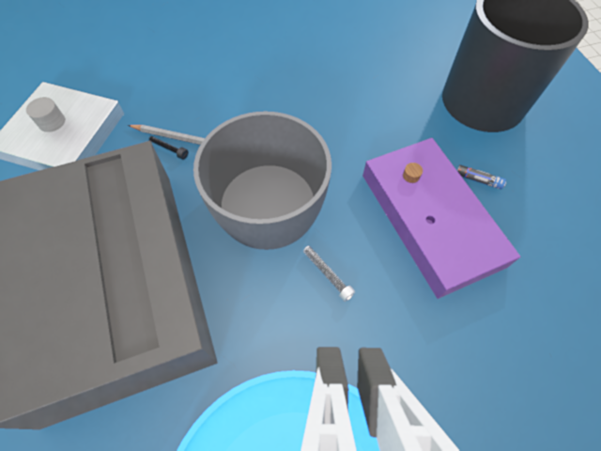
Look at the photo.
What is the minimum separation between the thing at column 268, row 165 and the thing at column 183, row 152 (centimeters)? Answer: 5
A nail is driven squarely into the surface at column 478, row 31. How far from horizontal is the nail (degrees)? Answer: 0
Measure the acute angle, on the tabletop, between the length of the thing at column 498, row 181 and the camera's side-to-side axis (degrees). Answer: 22
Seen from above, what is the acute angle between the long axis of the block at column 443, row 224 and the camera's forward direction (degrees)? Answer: 24
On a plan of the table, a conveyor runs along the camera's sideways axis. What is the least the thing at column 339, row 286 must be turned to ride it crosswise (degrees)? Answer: 40
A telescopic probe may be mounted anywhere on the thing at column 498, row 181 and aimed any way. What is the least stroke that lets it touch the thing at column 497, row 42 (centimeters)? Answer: 6
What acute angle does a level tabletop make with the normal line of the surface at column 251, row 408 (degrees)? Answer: 70
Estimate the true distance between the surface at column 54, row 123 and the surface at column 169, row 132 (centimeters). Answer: 11
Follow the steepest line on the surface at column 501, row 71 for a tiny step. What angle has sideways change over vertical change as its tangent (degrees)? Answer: 1
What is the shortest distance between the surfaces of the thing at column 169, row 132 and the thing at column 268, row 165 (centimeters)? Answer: 3
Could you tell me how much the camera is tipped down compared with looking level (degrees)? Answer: 62
